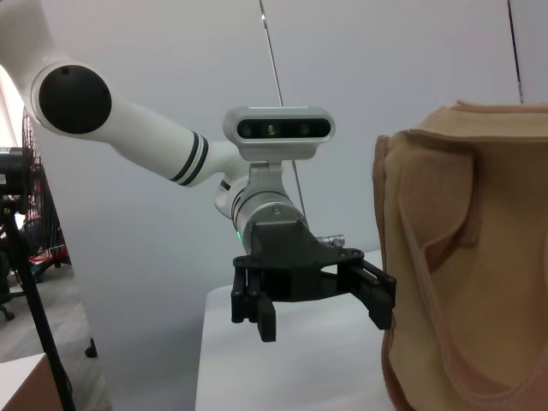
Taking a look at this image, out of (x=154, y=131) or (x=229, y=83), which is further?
(x=229, y=83)

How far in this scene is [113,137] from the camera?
19.53 inches

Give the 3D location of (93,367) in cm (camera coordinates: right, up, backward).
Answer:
(-82.2, -71.2, -231.3)

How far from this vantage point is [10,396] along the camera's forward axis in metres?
1.090

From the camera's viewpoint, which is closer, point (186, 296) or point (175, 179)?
point (175, 179)

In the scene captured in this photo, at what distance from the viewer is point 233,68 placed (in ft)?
2.734

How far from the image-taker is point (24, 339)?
9.249 ft

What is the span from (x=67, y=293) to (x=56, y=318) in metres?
0.564

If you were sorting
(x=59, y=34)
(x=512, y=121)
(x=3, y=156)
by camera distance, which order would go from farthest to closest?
1. (x=3, y=156)
2. (x=59, y=34)
3. (x=512, y=121)

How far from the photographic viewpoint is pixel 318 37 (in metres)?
0.842

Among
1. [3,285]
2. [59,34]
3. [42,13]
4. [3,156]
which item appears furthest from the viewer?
[3,285]

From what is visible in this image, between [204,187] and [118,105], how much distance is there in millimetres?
379

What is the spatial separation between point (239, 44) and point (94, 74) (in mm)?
398

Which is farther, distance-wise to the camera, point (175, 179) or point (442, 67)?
point (442, 67)

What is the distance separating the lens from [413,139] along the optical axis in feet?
1.212

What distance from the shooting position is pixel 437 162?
13.33 inches

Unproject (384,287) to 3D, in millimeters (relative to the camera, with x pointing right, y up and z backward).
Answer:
(66, -51, -330)

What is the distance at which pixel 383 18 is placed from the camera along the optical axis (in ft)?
2.789

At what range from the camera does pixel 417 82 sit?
0.875 metres

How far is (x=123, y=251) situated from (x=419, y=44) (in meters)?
0.598

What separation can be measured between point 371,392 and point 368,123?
517mm

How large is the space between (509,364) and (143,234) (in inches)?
26.11

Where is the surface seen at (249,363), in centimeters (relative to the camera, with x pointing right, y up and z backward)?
(-3.3, -17.1, -56.8)
